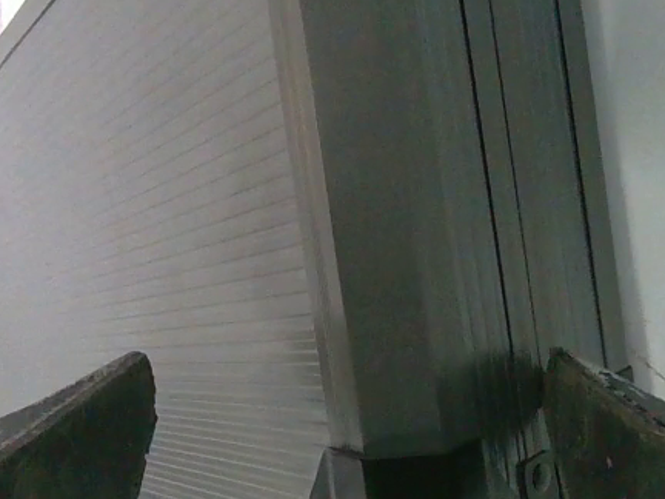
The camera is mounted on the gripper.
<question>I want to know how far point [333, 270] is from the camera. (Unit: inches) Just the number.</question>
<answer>4.9</answer>
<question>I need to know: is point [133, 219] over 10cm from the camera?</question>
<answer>Yes.</answer>
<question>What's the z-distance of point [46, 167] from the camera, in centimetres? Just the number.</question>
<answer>26.5</answer>
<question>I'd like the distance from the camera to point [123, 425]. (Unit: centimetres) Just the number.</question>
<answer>12.6</answer>
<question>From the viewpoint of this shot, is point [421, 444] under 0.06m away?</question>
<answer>No.</answer>
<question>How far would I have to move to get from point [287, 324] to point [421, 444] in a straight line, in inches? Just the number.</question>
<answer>1.7</answer>
